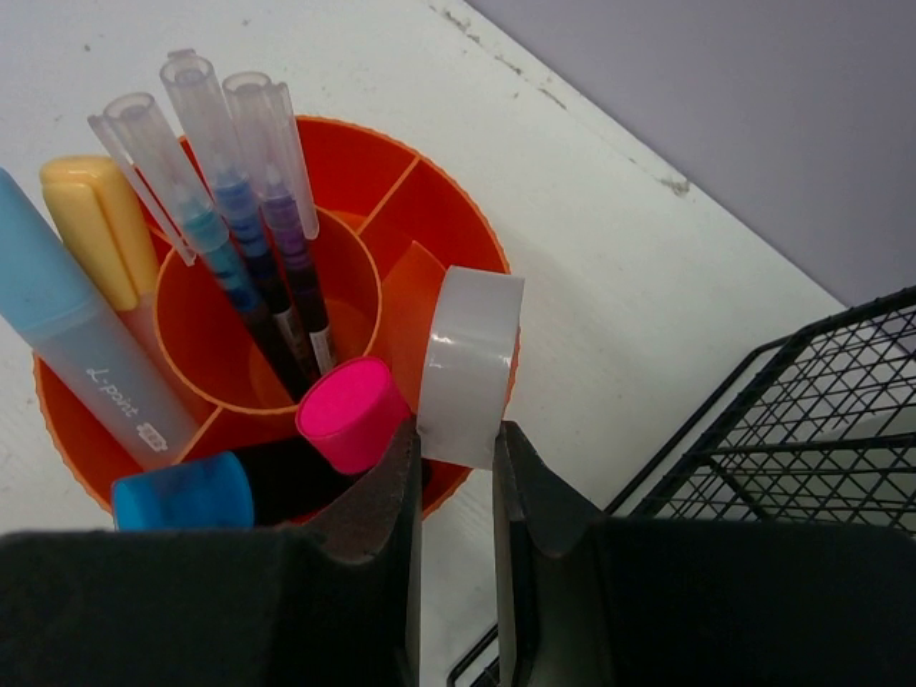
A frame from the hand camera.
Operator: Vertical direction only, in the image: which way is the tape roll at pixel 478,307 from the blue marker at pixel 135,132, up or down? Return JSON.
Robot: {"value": "down"}
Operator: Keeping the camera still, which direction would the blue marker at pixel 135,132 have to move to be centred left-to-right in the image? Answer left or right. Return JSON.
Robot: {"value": "right"}
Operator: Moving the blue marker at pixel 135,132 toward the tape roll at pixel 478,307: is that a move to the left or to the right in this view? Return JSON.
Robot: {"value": "right"}
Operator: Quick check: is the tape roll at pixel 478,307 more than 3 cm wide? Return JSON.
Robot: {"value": false}
